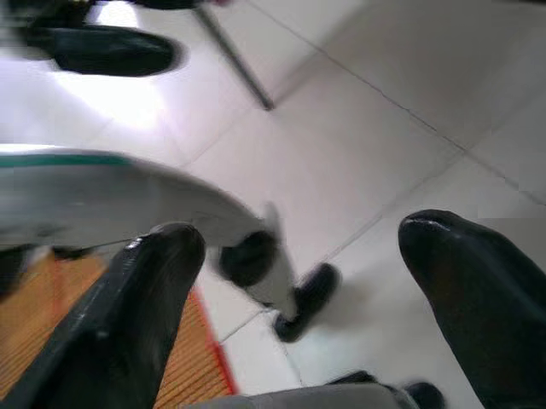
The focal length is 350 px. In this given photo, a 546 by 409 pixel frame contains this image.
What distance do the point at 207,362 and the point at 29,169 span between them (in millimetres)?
637

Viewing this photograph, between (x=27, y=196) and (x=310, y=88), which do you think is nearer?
(x=27, y=196)

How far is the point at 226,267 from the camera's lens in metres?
0.418

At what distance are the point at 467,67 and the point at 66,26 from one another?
0.935 metres

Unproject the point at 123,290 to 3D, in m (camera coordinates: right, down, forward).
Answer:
(-0.028, 0.017, 0.065)

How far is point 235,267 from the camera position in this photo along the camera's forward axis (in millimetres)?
417

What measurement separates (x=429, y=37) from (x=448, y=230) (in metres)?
1.007

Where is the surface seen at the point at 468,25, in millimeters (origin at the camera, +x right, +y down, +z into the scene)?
(510, -452, 900)

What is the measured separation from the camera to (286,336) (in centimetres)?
68.4

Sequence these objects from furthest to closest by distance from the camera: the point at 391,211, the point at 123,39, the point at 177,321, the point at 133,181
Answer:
the point at 391,211 → the point at 133,181 → the point at 123,39 → the point at 177,321

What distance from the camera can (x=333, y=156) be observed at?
840 millimetres

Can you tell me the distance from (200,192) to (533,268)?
0.306 m

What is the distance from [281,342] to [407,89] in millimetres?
669

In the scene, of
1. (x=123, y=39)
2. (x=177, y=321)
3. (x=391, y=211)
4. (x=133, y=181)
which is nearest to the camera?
(x=177, y=321)

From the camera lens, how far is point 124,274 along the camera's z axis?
0.069 m

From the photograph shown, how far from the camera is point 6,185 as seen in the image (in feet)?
0.745

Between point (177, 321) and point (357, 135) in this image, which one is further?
point (357, 135)

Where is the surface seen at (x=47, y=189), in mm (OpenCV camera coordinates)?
(-159, -6, 241)

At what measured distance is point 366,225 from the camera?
0.747 metres

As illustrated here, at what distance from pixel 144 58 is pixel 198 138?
2.813ft

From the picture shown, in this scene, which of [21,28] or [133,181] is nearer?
[21,28]

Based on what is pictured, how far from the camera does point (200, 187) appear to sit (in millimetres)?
348

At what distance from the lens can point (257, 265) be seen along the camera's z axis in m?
0.425
